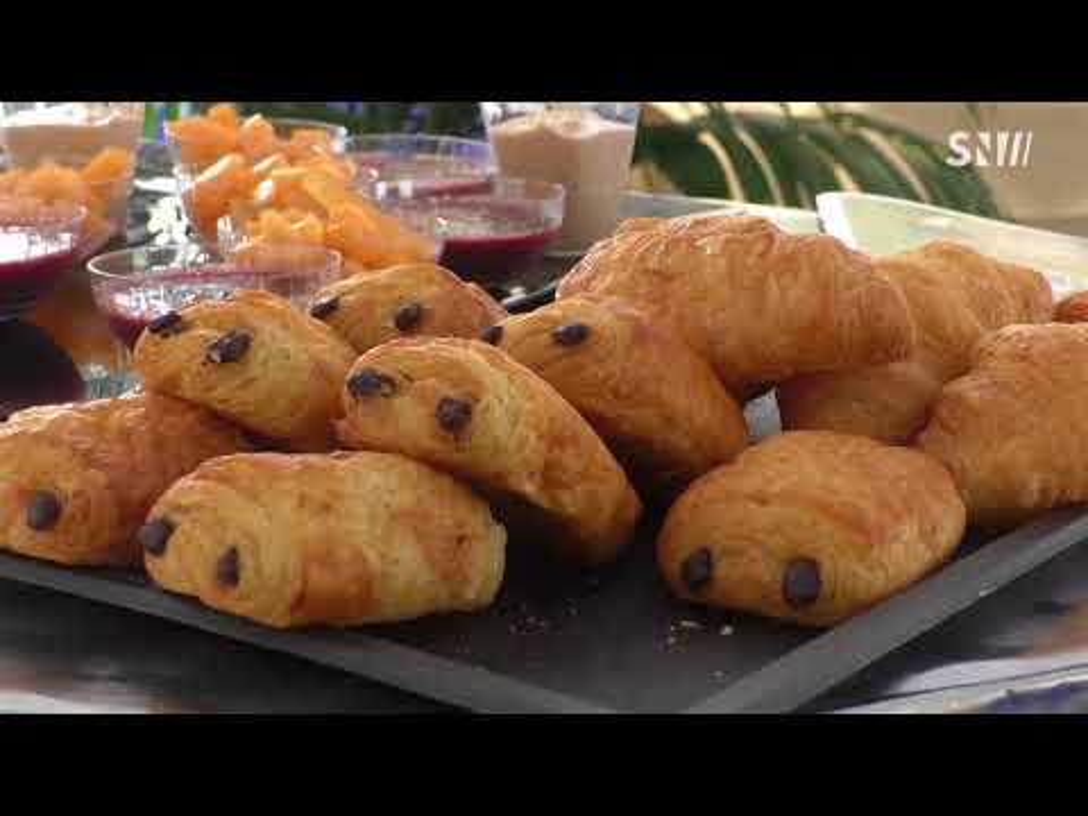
Query: So how far away from us is the small glass bowl at x=200, y=279 in this picture?
(A) 1145 mm
(B) 555 mm
(C) 797 mm
Result: C
Query: please estimate depth for the bowl of diced melon at x=248, y=139
(A) 555 mm
(B) 962 mm
Result: B
Query: From the camera, how far is the golden brown pastry at x=327, y=540?
(A) 301 mm
(B) 150 mm
(C) 604 mm
Result: C
Query: Is it the bowl of dip at x=486, y=225 or the surface at x=502, y=388 that's farther from the camera?
(A) the bowl of dip at x=486, y=225
(B) the surface at x=502, y=388
Result: A
Query: Along the viewing direction, how far away is the surface at x=633, y=601?
(A) 1327 mm
(B) 637 mm
(C) 2766 mm
(D) 5764 mm
Result: B
Query: Camera distance of the surface at x=449, y=316?
(A) 687 mm
(B) 1468 mm
(C) 3137 mm
Result: A
Query: i need the depth for the surface at x=447, y=427
(A) 317 mm
(B) 1197 mm
(C) 2326 mm
(D) 616 mm
Result: D
Query: How long would a straight line from the small glass bowl at x=200, y=279 to the bowl of diced melon at x=248, y=139 be?
(A) 254 mm
(B) 122 mm
(C) 176 mm
(D) 367 mm
Result: C
